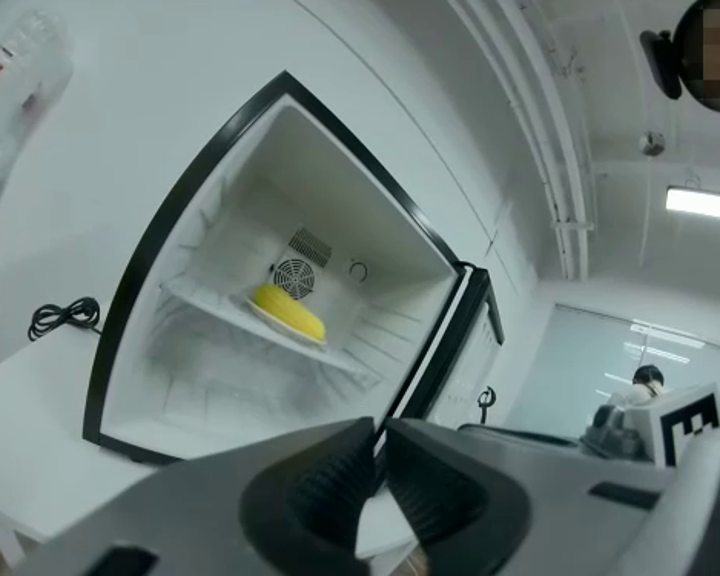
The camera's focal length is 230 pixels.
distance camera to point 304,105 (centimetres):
22
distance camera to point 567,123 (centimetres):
98
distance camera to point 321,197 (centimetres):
38
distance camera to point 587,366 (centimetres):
174
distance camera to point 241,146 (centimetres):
20
